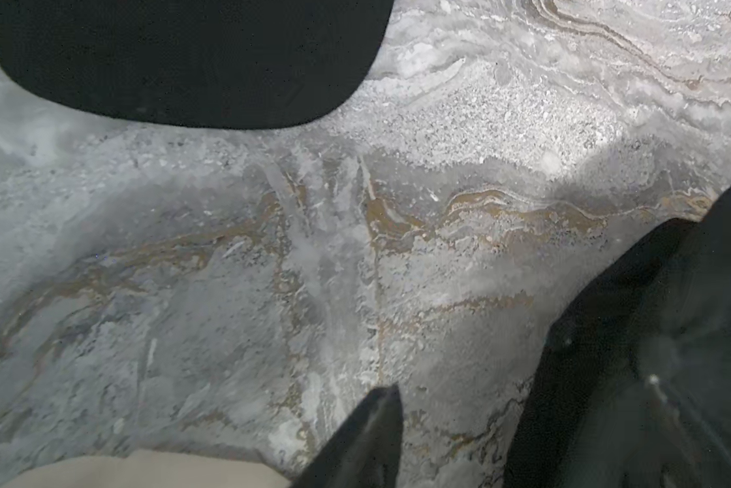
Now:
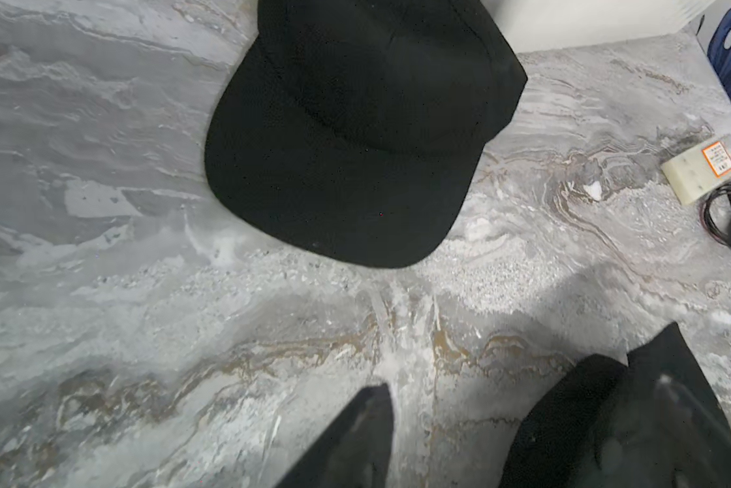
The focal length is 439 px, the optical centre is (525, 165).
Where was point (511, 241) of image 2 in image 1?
[470, 67]
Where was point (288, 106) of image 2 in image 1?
out of view
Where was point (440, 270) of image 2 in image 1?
[365, 121]
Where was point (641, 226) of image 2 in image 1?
[677, 14]
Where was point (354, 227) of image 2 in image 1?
[206, 78]
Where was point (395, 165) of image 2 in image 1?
out of view
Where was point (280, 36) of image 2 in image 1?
out of view
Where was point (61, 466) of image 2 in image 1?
out of view
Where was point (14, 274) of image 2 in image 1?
out of view
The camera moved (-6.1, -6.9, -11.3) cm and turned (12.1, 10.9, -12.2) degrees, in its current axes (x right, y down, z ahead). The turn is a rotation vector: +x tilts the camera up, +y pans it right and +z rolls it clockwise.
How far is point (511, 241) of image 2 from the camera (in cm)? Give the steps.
Match in image 1: (470, 67)
Lens distortion: small
Without the rotation = (470, 67) rotated by (-12.1, -10.9, 12.2) degrees = (398, 141)
Shift in x = 398 - 511 = -113 px
Pixels from centre = 398 - 525 = -127 px
Depth = (focal length · move right - pixels from centre · move ahead) / shift = (439 · (-6.1) - (-127) · (-11.3)) / (-113) = (-2677.9 - 1435.1) / (-113) = -4113 / (-113) = 36.4 cm
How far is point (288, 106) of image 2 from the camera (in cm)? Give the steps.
Match in image 1: out of view, so can't triangulate
Estimated depth ≈ 30.1 cm
